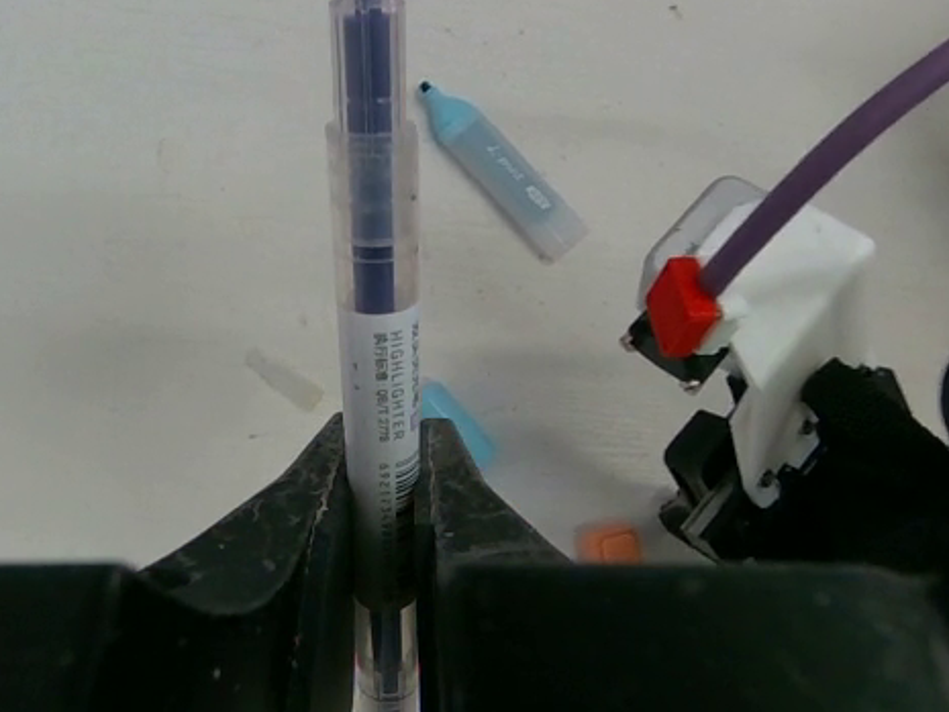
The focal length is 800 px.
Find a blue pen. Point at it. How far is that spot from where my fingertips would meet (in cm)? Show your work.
Where the fingertips would meet: at (394, 434), depth: about 14.9 cm
Blue pen: at (476, 143), depth: about 36.4 cm
Forward = object depth - fingertip depth = 36.4 - 14.9 = 21.5 cm
Right of the fingertips: about 2.9 cm
Down from the fingertips: about -10.8 cm
Straight-line distance = sqrt(forward^2 + right^2 + down^2) = sqrt(21.5^2 + 2.9^2 + (-10.8)^2) = 24.2 cm
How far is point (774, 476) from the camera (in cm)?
22.3
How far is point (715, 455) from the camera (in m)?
0.231
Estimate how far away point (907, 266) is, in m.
0.405
